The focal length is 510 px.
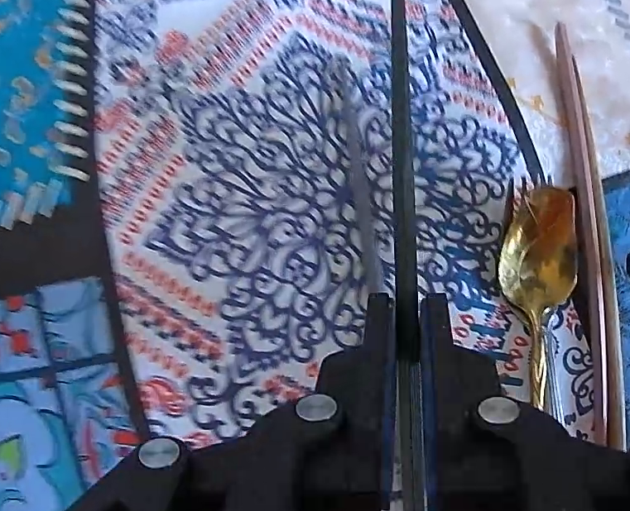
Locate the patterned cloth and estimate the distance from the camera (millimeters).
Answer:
[262, 179], 188 millimeters

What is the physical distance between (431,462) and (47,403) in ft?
0.487

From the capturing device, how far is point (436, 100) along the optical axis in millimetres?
198

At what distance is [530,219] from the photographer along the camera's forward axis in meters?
0.173

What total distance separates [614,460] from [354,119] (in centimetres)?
15.8

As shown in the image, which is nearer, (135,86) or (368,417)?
(368,417)

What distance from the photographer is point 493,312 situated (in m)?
0.180

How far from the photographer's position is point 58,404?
6.47 inches

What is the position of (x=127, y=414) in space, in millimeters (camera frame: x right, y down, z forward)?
(-67, 57, 165)

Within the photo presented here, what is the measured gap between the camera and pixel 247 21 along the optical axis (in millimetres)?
202

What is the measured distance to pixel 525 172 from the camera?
191mm

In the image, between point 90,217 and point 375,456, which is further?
point 90,217

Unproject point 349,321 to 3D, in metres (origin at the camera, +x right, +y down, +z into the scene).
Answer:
(0.012, 0.023, 0.177)

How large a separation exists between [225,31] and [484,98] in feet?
0.378

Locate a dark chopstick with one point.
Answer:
[398,146]

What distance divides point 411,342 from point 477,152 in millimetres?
106

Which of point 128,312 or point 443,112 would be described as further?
point 443,112

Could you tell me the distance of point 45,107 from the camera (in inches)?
7.47

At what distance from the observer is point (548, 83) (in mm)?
203
